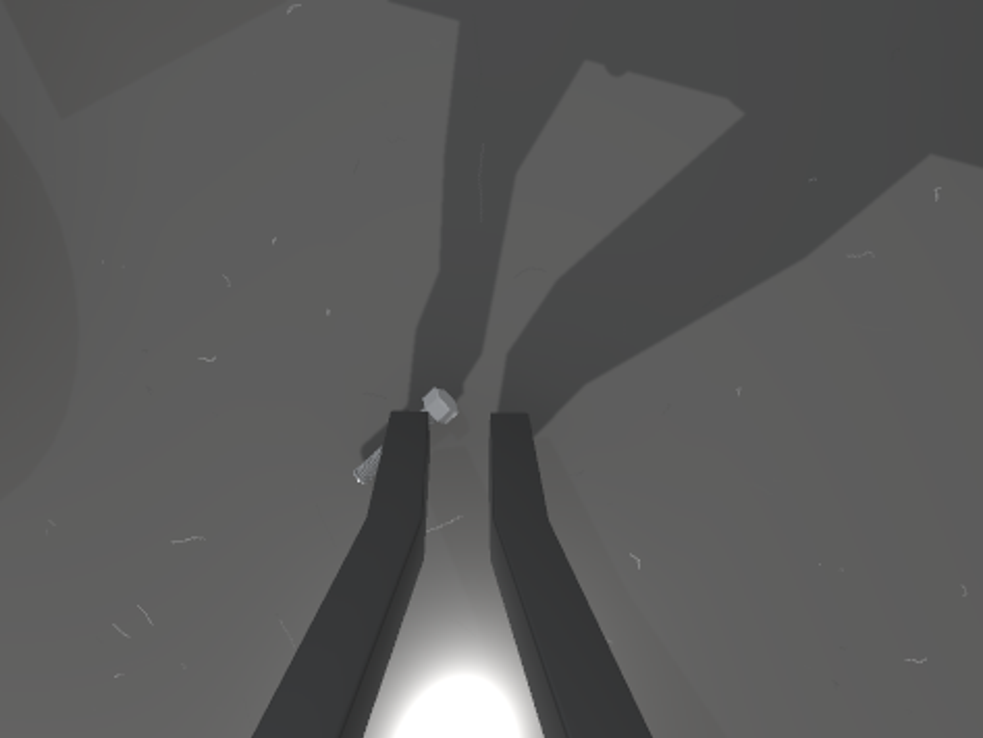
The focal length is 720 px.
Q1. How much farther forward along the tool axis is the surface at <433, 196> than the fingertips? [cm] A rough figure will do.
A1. I'd say 3 centimetres.

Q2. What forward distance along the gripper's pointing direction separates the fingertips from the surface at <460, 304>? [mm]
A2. The surface at <460, 304> is 18 millimetres ahead.

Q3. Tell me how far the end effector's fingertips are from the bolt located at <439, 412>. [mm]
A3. Estimated at 6 millimetres.

